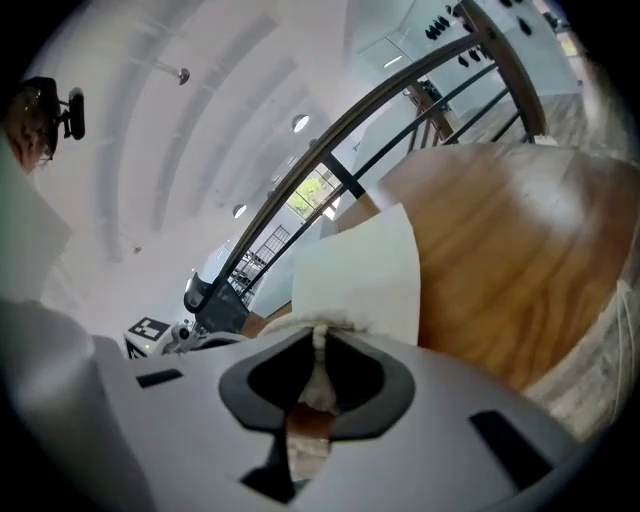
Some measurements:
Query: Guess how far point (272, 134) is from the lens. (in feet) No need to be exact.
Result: 14 ft.
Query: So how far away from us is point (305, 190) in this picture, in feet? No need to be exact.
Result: 21 ft.
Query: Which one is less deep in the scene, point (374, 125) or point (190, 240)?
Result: Point (374, 125).
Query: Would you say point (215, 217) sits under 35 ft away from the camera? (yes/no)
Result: Yes.
